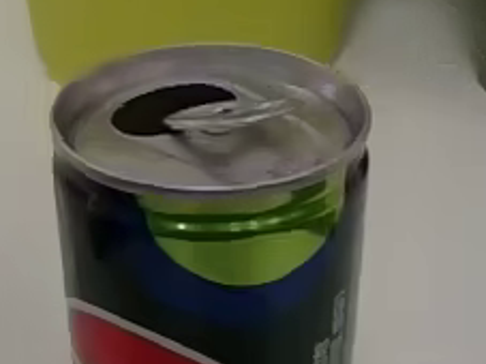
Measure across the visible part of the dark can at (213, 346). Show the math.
True size ≈ 4.8 cm
Opposite edges: (71, 346), (352, 346)
Apparent size = 352 - 71 = 281 px
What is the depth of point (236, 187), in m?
0.118
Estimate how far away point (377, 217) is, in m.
0.290
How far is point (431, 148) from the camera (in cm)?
33.7
